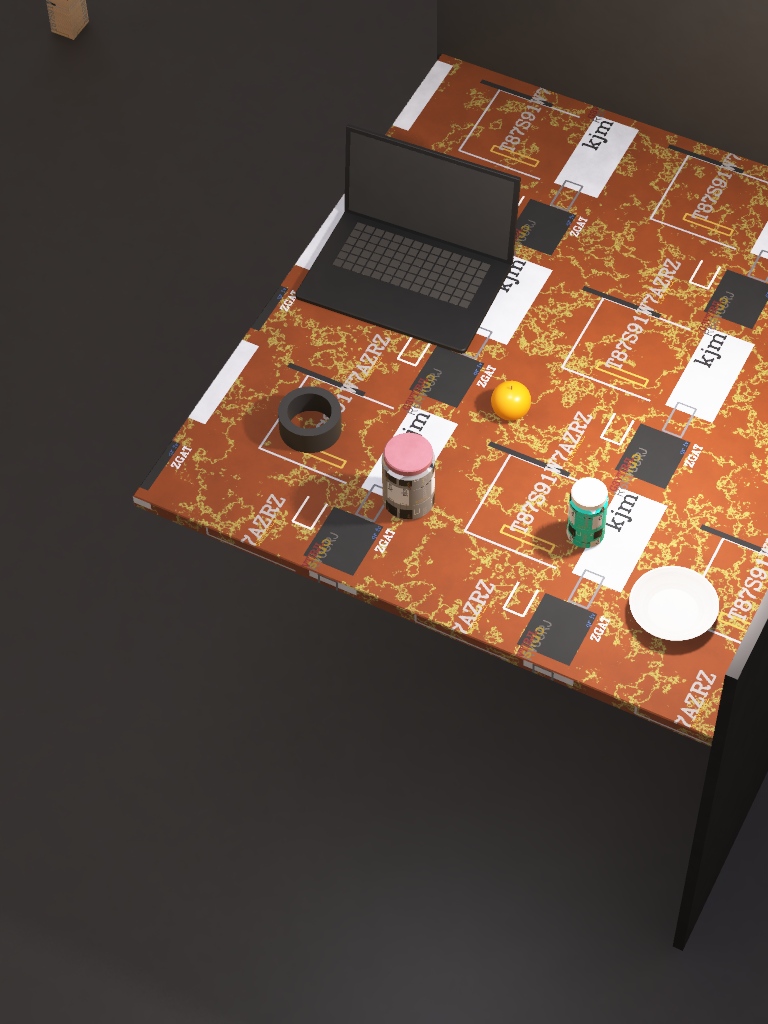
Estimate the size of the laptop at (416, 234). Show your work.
Physical span ≈ 32.4 cm
Edges: (387, 329), (442, 153)
Span in pixels = sqrt((442 - 387)^2 + (329 - 153)^2) = 184 px
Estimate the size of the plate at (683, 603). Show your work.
Physical span ≈ 14.2 cm
Edges: (630, 603), (718, 603)
Span in pixels = 718 - 630 = 88 px
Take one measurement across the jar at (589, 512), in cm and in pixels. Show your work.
Physical span ≈ 6.2 cm
Edges: (568, 511), (606, 514)
Span in pixels = sqrt((606 - 568)^2 + (514 - 511)^2) = 38 px
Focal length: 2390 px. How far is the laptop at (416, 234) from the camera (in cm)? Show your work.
Depth = focal length * physical span / span in pixels = 2390 * 32.4 / 184 = 420.8 cm
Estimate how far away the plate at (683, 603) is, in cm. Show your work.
Depth = focal length * physical span / span in pixels = 2390 * 14.2 / 88 = 385.7 cm
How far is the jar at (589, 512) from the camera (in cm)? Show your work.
Depth = focal length * physical span / span in pixels = 2390 * 6.2 / 38 = 389.9 cm
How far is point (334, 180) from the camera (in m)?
5.454
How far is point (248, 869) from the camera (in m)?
4.446
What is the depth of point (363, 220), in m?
4.380
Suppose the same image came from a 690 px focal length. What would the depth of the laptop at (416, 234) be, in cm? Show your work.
Depth = focal length * physical span / span in pixels = 690 * 32.4 / 184 = 121.5 cm
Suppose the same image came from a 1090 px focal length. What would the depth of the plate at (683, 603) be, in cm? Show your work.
Depth = focal length * physical span / span in pixels = 1090 * 14.2 / 88 = 175.9 cm
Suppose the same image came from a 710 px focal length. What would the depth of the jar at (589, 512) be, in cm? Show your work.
Depth = focal length * physical span / span in pixels = 710 * 6.2 / 38 = 115.8 cm
